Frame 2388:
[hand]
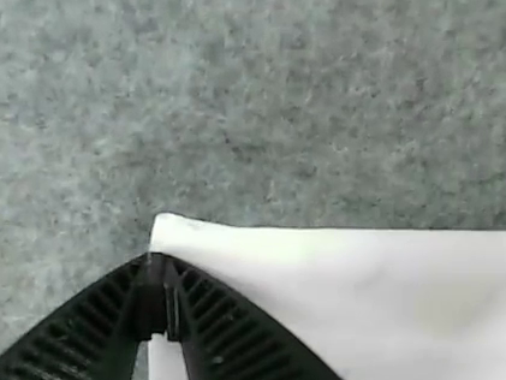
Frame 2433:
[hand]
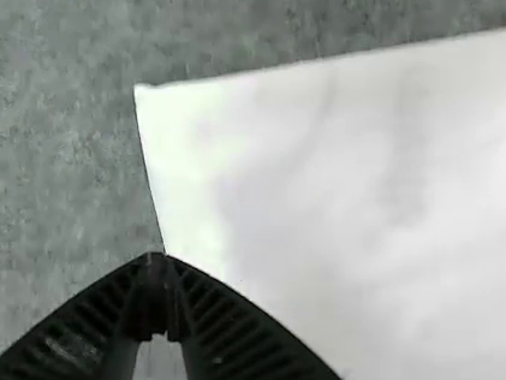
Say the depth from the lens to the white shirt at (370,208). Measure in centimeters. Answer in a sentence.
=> I'd estimate 25.0 cm.
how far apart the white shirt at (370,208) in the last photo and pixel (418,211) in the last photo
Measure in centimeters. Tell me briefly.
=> Just about 2.2 cm.
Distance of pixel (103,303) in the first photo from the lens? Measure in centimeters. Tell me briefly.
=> Roughly 11.1 cm.
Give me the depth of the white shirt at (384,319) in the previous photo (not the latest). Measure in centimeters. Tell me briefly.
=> 13.5 cm or so.
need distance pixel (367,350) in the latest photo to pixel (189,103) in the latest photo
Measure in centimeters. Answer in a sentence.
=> They're about 13.7 cm apart.
